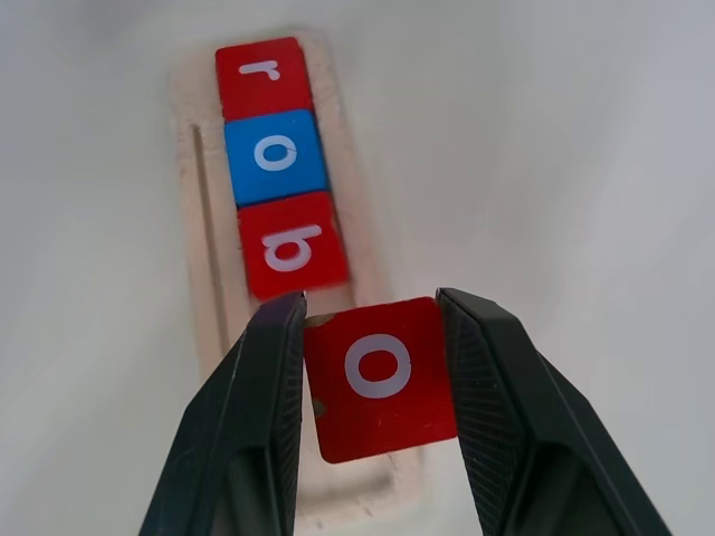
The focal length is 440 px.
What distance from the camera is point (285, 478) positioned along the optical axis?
0.066m

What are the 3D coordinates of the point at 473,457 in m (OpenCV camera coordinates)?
(0.022, 0.034, 0.078)

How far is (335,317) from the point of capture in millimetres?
97

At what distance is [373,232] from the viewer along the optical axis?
158 mm

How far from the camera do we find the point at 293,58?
0.166 m

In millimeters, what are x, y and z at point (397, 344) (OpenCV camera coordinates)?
(10, 17, 98)

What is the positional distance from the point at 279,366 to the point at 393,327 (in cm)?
3.5

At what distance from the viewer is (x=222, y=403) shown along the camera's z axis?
63 millimetres

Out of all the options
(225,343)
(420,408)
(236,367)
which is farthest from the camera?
(225,343)

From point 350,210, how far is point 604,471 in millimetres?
115

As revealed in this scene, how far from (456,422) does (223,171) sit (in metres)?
0.117

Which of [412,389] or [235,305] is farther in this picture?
[235,305]

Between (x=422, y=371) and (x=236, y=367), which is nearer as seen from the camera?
(x=236, y=367)

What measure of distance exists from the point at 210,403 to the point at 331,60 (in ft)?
0.490

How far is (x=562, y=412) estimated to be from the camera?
6.1cm

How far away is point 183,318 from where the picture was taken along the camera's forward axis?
148mm

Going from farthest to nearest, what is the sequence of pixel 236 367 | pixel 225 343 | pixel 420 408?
pixel 225 343 → pixel 420 408 → pixel 236 367

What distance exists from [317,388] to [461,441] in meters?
0.032

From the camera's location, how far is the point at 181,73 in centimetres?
17.1

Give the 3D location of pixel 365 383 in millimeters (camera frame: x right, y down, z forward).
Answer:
(3, 26, 97)

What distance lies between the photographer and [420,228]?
0.523 feet

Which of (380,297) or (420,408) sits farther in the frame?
(380,297)

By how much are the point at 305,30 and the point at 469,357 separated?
15.3 centimetres
